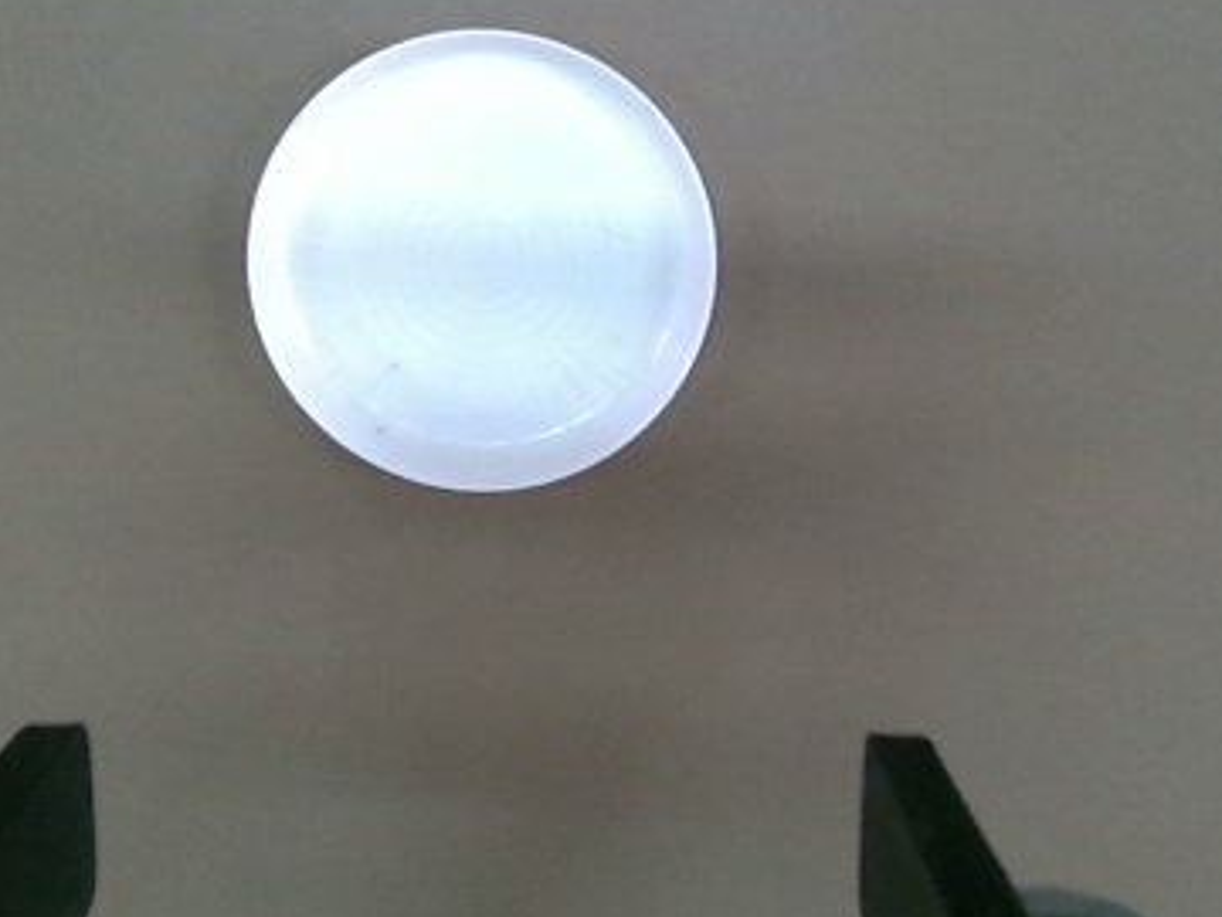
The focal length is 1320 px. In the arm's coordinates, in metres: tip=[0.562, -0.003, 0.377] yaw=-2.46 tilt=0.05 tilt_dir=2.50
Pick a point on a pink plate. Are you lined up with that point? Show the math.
Pink plate: pixel (480, 256)
Going straight down, the gripper lands at: (528, 286)
Error right in the image ≈ -0.018 m
Error up in the image ≈ 0.012 m
Image right, in the arm's axes = (cos(yaw), sin(yaw)) = (cos(-2.46), sin(-2.46)) = (-0.777, -0.630)
Image up, in the arm's axes = (-sin(yaw), cos(yaw)) = (0.630, -0.777)
Move = error right · image right + error up · image up = -0.018 · (-0.777, -0.630) + 0.012 · (0.630, -0.777) = (0.022, 0.002) m
New position = tip + move = (0.562, -0.003) + (0.022, 0.002) = (0.584, -0.001) m
Distance to move = √(0.022² + 0.002²) = 0.022 m
Lined up (within 0.02 m)? 0.022 ≥ 0.02, so no
